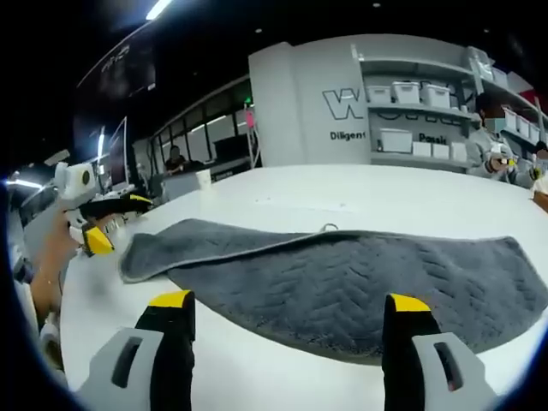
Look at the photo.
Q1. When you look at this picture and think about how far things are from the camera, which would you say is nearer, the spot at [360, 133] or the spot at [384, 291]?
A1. The spot at [384, 291].

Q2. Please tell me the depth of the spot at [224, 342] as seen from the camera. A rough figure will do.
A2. Roughly 13 centimeters.

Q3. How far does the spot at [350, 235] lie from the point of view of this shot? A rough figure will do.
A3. Roughly 25 centimeters.

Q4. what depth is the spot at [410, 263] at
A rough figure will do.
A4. Roughly 17 centimeters.

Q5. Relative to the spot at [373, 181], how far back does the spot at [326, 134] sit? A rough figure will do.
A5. Roughly 182 centimeters.

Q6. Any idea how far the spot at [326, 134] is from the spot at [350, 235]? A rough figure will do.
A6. Roughly 244 centimeters.

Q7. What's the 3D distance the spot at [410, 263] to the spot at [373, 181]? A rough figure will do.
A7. Roughly 42 centimeters.

